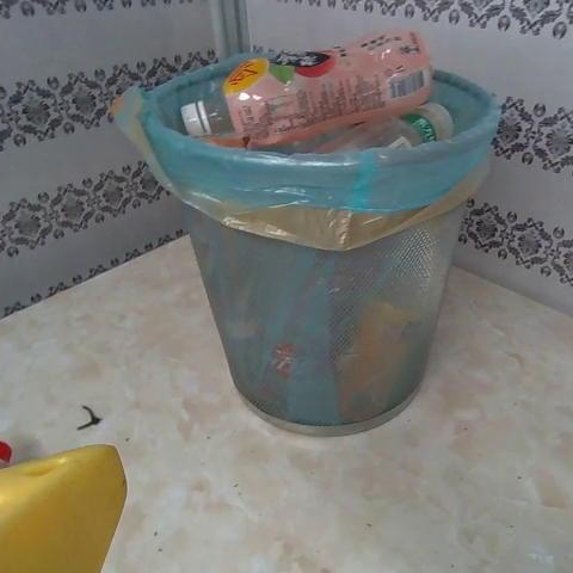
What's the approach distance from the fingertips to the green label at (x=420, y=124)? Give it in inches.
13.3 inches
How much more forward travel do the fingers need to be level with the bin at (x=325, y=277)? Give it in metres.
0.219 metres
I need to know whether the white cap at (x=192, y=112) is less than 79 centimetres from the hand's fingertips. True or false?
true
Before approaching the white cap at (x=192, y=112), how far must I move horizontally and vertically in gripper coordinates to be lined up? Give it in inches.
left by 5.0 inches / up by 1.5 inches
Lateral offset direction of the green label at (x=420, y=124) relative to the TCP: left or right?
right
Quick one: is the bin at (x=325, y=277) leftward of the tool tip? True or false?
true
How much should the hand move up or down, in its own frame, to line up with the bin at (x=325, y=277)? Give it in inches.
down by 2.2 inches
